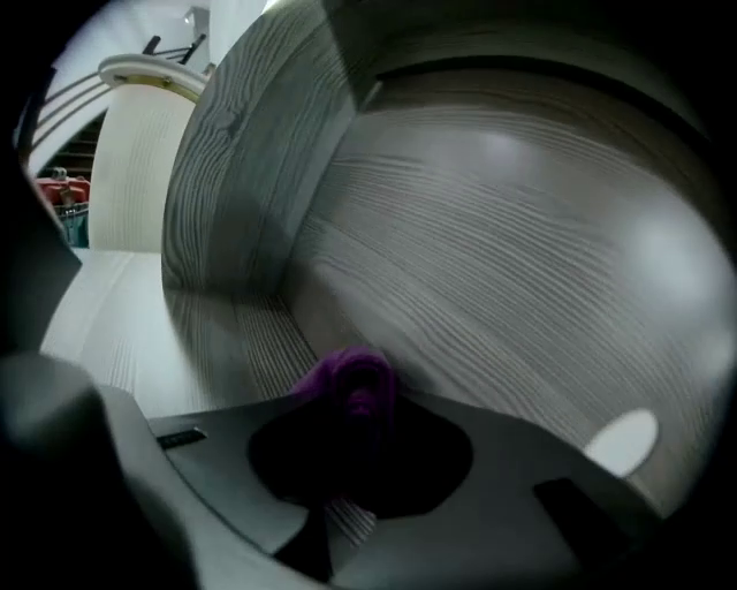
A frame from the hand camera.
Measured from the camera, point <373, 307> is 9.7 cm away.
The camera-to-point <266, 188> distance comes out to 12.8 cm.
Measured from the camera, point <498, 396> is 5.5 cm away.
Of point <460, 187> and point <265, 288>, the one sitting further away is point <265, 288>.
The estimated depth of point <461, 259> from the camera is 6.9 cm.
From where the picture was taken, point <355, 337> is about 10.5 cm away.
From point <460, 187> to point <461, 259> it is 3.6 cm.
